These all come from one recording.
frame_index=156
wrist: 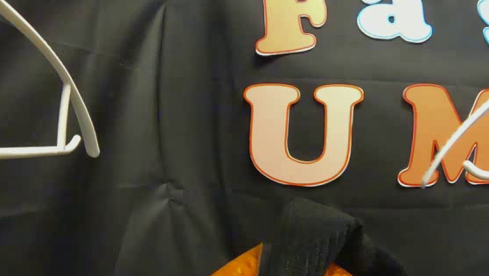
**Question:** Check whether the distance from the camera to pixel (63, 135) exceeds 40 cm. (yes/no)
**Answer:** no

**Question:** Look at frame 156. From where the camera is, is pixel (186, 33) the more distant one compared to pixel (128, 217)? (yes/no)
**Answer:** yes

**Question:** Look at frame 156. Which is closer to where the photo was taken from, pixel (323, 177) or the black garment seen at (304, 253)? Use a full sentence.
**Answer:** Of pixel (323, 177) and the black garment seen at (304, 253), the lower depth value goes to the black garment seen at (304, 253).

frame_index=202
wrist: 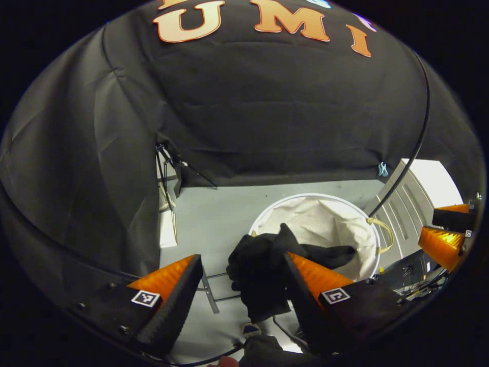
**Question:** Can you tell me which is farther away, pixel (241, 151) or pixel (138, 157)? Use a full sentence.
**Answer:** Of pixel (241, 151) and pixel (138, 157), the one with the larger depth is pixel (241, 151).

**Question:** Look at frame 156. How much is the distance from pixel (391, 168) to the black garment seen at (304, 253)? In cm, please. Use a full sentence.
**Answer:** Measured point to point, pixel (391, 168) and the black garment seen at (304, 253) are 66.6 cm apart.

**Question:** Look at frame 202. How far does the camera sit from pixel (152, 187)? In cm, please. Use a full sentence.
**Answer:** The distance from the camera to pixel (152, 187) is 80.0 cm.

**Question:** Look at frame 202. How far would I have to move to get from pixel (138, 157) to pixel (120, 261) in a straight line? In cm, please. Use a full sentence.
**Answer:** The distance of pixel (138, 157) from pixel (120, 261) is about 58.3 cm.

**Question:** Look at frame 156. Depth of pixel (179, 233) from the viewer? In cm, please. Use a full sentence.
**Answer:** The camera sees pixel (179, 233) at a depth of 81.9 cm.

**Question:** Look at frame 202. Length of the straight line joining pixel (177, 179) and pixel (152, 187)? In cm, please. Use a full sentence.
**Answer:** Pixel (177, 179) and pixel (152, 187) sit about 25.1 cm from each other.

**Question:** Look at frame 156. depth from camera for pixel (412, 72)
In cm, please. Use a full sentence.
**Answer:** The distance from the camera to pixel (412, 72) is 65.7 cm.

